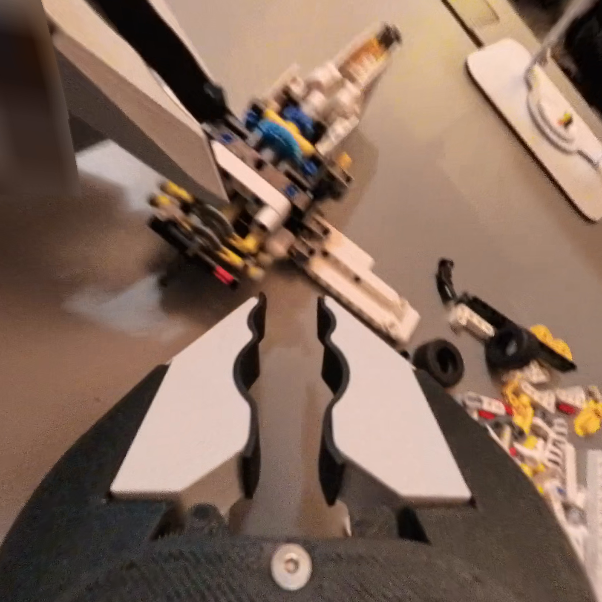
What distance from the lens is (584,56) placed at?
161.3cm

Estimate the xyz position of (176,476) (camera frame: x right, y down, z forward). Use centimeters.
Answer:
(-2.4, 3.4, 6.3)

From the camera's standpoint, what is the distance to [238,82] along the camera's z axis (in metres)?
0.24

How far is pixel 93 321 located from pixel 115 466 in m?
0.10

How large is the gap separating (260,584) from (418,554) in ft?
0.08

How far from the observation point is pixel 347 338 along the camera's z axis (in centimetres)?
10.5

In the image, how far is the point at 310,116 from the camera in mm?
167

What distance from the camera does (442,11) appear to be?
1.378 ft

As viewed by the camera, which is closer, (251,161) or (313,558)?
(313,558)

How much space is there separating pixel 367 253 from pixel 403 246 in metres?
0.03

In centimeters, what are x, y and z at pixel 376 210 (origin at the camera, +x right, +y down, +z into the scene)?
(5.3, -6.2, 25.0)

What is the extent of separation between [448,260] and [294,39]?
206 millimetres

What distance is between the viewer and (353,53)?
21.0cm

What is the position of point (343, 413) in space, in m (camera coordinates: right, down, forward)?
(0.010, 0.026, 0.078)

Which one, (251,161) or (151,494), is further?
(251,161)

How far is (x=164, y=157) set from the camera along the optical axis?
11.2 cm

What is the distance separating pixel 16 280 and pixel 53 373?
0.04 meters

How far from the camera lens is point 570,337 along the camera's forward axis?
0.29m

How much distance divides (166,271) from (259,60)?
0.590 feet

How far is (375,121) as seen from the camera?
288mm
